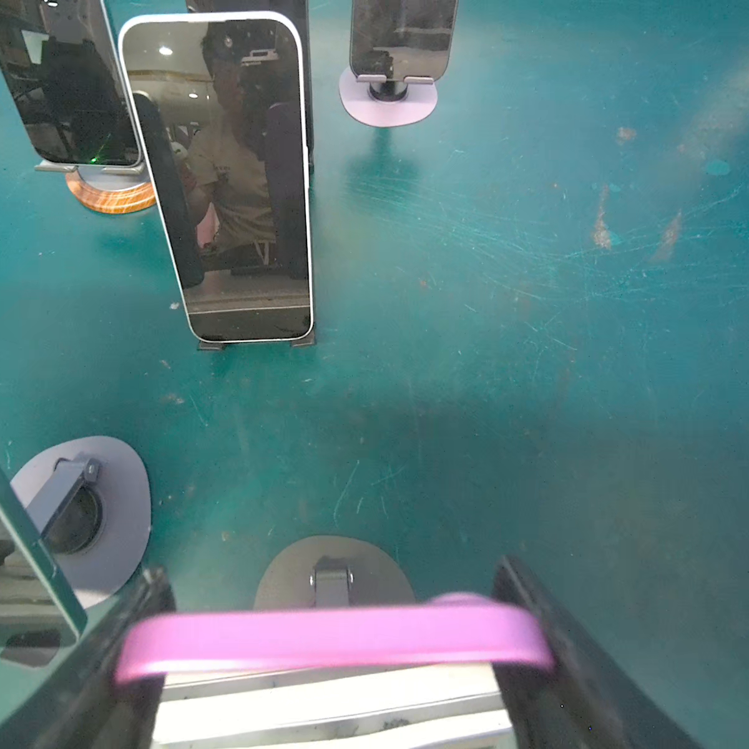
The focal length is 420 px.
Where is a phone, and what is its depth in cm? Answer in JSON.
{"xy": [213, 68], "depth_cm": 16.6}
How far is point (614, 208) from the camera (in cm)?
30.5
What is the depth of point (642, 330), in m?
0.27
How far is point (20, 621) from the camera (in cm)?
15.9
